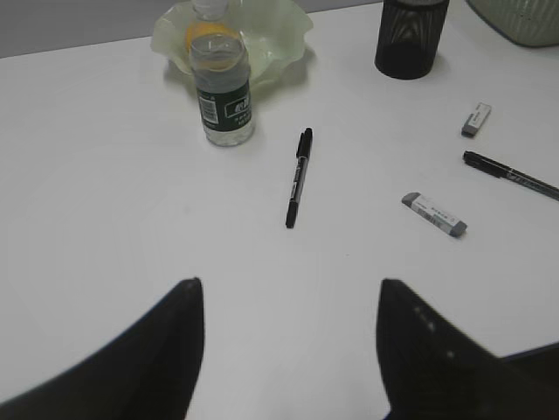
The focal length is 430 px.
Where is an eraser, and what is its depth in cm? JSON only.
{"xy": [434, 214], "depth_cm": 41.6}
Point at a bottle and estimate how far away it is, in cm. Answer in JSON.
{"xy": [223, 87], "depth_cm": 44.0}
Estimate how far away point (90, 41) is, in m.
0.653
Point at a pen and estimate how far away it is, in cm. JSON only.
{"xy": [298, 177], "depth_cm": 45.5}
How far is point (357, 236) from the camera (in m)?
0.414
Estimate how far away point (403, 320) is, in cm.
9.5
